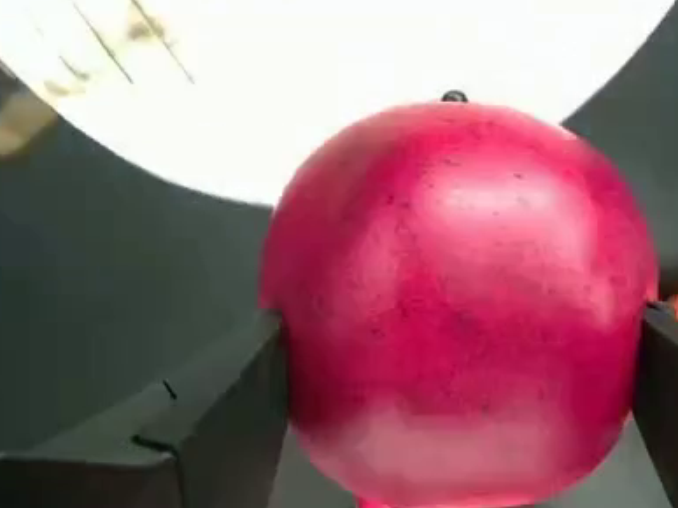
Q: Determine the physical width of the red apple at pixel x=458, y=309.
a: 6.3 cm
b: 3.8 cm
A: a
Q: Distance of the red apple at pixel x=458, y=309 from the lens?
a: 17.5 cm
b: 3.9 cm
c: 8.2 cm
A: c
